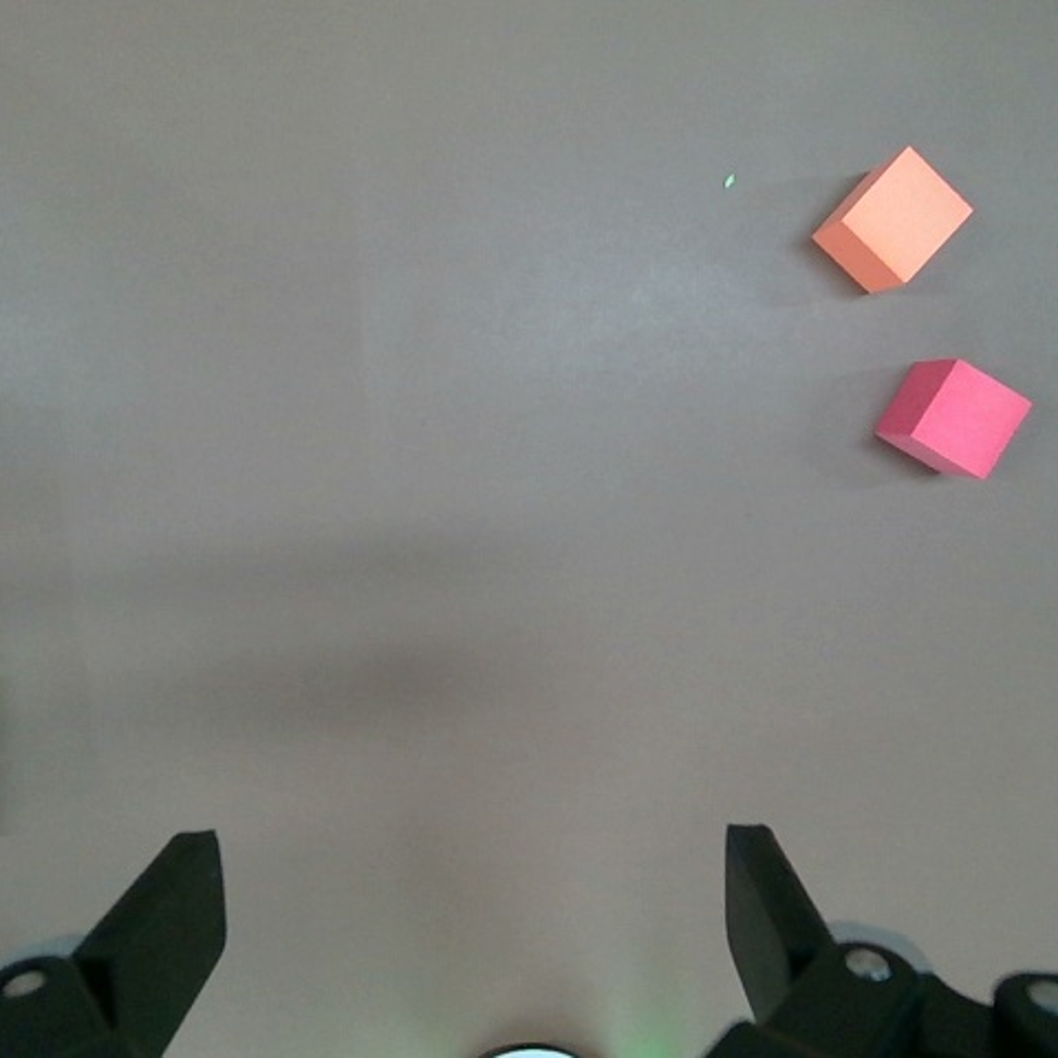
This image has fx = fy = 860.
Q: Please estimate how far the orange block at (902, 214) lies from the red block at (955, 417). Roughly is fine. Tell me briefly.
A: About 0.14 m, straight-line.
Q: Before the grasp: does the red block at (955, 417) fit within a 0.04 m grip aperture? (yes/no)
A: no
Q: Give me the range from the camera to the orange block at (902, 214). Roughly is fine. Tell me briefly.
A: About 0.54 m from the camera.
